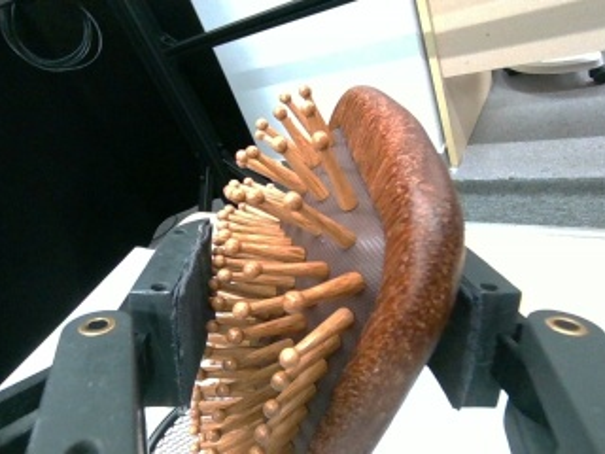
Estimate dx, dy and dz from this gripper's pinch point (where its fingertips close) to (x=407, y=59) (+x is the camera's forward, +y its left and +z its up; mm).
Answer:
(1126, -308, 502)

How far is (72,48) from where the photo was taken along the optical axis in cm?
121.7

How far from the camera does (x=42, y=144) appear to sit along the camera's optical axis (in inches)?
46.57

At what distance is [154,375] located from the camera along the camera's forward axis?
77 millimetres

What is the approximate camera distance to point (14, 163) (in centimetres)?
112.4

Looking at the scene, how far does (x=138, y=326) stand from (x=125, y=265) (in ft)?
1.54

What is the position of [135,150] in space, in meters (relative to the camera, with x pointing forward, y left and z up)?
(1.433, 0.601, 0.275)

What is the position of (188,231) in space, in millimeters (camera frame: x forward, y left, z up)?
(109, 31, -1)

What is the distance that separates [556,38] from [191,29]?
0.98 meters

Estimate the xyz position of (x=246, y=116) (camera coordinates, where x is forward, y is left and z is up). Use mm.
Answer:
(1682, 232, 456)

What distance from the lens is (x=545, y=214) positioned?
1.16 metres

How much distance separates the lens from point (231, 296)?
97 millimetres

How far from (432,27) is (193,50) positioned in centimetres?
69.0

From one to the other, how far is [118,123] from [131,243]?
0.43 m

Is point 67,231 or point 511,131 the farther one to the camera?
point 511,131

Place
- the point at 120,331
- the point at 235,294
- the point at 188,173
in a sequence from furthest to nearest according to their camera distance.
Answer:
the point at 188,173, the point at 235,294, the point at 120,331

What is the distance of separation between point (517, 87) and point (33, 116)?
1.73 metres

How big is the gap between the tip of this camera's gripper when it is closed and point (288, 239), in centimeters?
0.8

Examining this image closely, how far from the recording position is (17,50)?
3.617 feet

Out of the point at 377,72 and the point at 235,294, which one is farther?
the point at 377,72

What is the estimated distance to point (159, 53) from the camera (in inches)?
49.55

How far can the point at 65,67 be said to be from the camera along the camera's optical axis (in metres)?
1.20

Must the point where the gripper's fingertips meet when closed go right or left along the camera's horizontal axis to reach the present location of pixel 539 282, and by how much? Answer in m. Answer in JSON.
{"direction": "right", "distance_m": 0.167}

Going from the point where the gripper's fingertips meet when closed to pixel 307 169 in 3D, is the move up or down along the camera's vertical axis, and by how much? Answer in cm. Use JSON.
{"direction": "up", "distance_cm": 2.0}

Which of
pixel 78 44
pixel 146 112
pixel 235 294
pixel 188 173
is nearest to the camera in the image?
pixel 235 294

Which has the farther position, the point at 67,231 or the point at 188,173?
the point at 188,173

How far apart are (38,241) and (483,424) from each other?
1332mm
